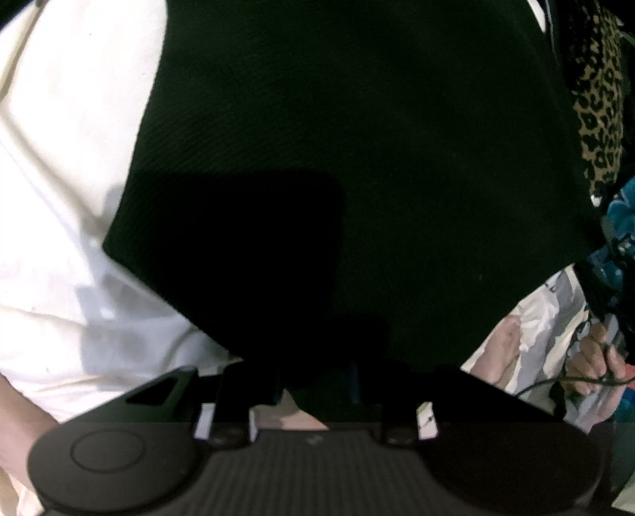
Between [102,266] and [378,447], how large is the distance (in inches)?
4.61

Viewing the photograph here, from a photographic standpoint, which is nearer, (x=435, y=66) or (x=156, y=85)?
(x=156, y=85)

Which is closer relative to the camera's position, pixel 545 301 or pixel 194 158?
pixel 194 158

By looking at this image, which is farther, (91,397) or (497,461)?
(91,397)

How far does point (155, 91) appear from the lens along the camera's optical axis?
0.082 metres

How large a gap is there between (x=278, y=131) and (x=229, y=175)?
0.025 meters

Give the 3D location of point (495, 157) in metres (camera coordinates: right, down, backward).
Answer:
(0.107, -0.069, -0.133)

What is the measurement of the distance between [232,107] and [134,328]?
0.329ft

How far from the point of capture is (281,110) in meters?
0.094

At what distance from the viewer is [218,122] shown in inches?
3.51

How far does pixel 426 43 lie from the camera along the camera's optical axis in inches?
3.88

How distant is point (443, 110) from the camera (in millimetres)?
113

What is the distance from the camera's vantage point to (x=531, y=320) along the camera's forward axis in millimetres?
252

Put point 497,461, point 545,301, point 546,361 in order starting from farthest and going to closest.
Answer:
point 546,361 → point 545,301 → point 497,461

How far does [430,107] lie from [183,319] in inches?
5.88

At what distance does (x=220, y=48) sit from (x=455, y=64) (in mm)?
118

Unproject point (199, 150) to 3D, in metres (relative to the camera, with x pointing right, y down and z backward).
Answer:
(-0.042, -0.045, -0.090)

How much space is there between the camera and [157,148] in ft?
0.282

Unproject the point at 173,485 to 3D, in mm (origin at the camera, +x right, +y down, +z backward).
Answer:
(-27, 40, -38)

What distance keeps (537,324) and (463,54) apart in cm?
30.2

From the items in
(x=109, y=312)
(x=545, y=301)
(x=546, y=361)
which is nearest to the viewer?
(x=109, y=312)

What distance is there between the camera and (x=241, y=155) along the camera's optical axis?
0.313 feet

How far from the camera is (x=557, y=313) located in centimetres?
28.1
